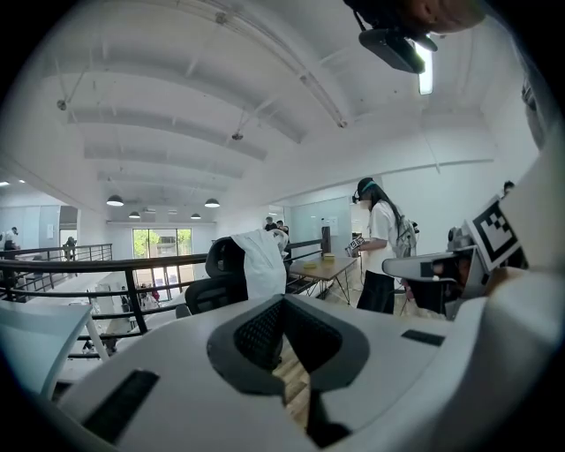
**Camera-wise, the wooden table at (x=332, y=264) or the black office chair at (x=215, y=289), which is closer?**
the black office chair

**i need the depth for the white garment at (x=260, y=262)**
around 1.4 feet

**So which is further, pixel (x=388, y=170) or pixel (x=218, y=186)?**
pixel (x=218, y=186)

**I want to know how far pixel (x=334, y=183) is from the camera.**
around 9.3 feet

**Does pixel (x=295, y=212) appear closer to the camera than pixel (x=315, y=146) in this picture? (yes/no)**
no

